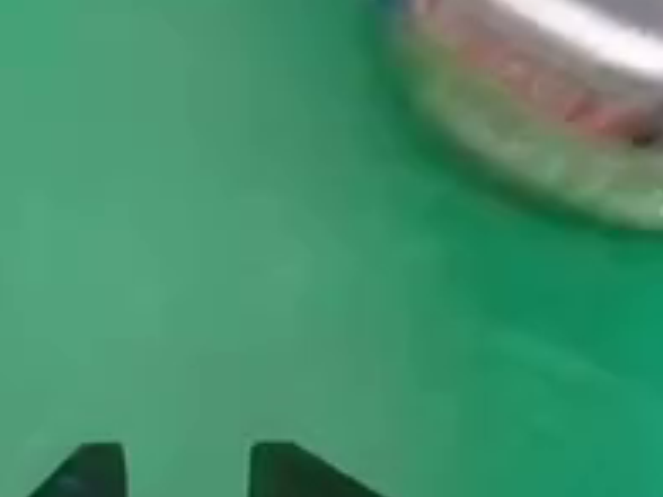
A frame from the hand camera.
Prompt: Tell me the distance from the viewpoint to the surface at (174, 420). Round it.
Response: 14 cm

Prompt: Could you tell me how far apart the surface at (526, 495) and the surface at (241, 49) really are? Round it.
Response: 8 cm

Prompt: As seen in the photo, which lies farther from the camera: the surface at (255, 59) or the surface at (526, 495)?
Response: the surface at (255, 59)

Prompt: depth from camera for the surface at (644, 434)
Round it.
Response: 14 cm

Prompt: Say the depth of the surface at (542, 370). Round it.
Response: 15 cm

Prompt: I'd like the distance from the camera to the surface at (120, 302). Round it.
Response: 15 cm

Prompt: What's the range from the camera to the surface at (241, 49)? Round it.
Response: 17 cm

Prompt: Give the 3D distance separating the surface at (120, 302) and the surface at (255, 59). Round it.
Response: 4 cm

